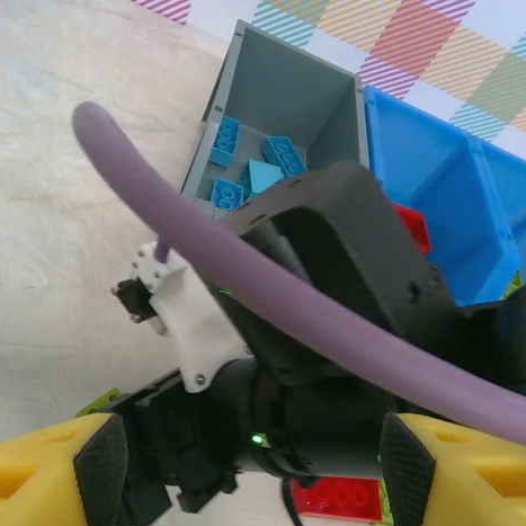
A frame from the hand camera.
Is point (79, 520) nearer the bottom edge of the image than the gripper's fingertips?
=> yes
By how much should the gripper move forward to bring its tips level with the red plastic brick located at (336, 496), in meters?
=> 0.150m
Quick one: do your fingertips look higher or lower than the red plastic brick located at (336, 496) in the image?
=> higher
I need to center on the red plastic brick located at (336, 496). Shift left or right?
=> right
